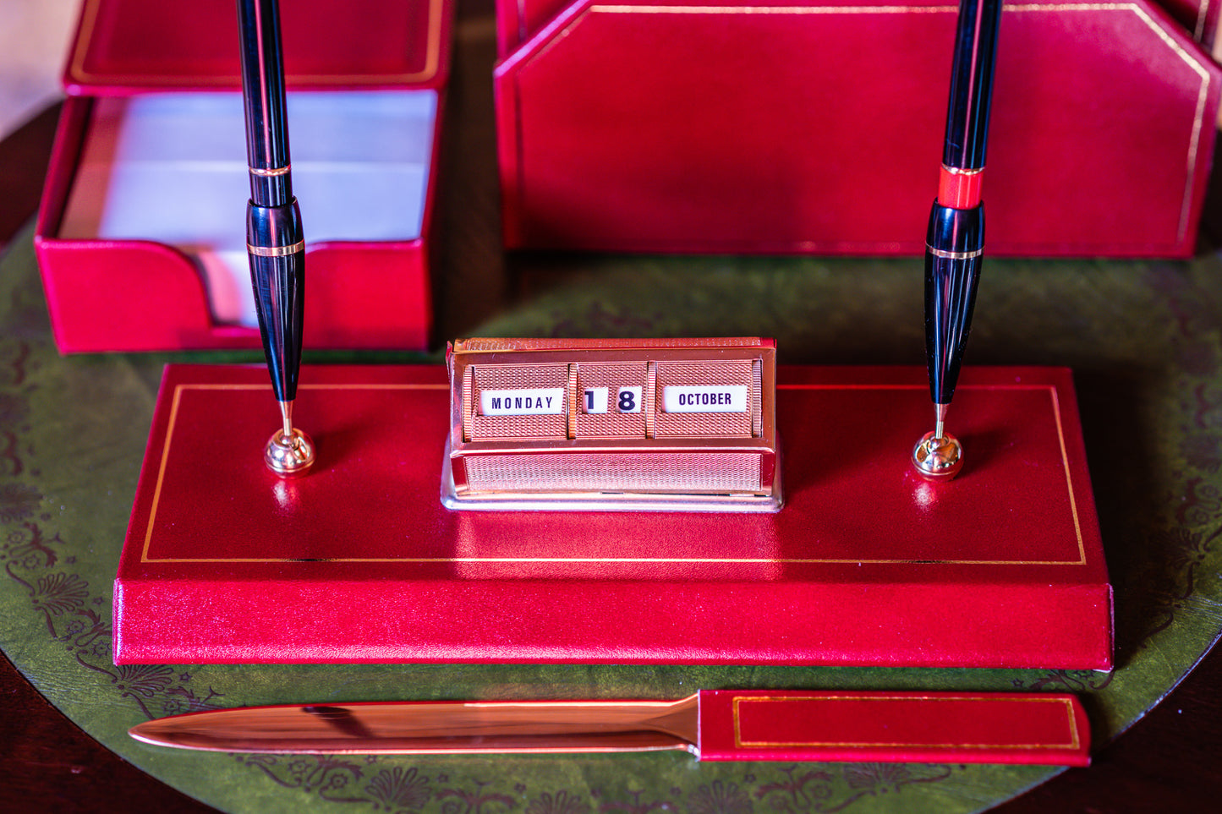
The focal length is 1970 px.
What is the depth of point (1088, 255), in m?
0.602
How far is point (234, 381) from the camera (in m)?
0.531
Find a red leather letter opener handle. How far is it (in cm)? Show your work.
Location: (894, 726)
Endpoints: (703, 726), (1087, 729)
Size in pixels = √((1087 − 703)² + (729 − 726)²) = 384 px
Real size ≈ 9.0 cm
Distance = focal length × real size ÷ size in pixels = 1970 × 9.0 ÷ 384 = 46.2 cm
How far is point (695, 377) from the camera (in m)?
0.477
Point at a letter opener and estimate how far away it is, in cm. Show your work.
Location: (659, 726)
Endpoints: (131, 734), (1084, 726)
Size in pixels = √((1084 − 131)² + (734 − 726)²) = 953 px
Real size ≈ 22.3 cm
Distance = focal length × real size ÷ size in pixels = 1970 × 22.3 ÷ 953 = 46.1 cm
